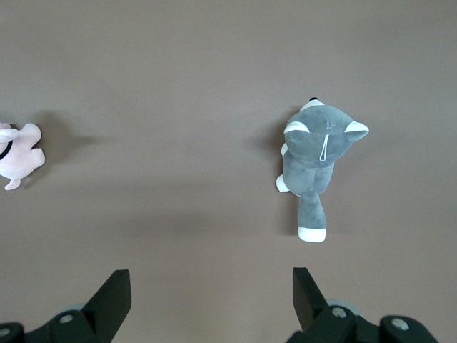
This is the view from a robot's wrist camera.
Operator: Test item: indicate whether the toy located at (321, 132) is located left or right of the gripper. Tell me briefly.
Robot: To bring the tool in line with the toy located at (321, 132), nudge it right.
Operator: From this vantage point, how far off is the toy located at (321, 132) in metres? A rough figure will do. Tell me briefly.
Robot: From the lens, the toy located at (321, 132) is about 0.45 m away.
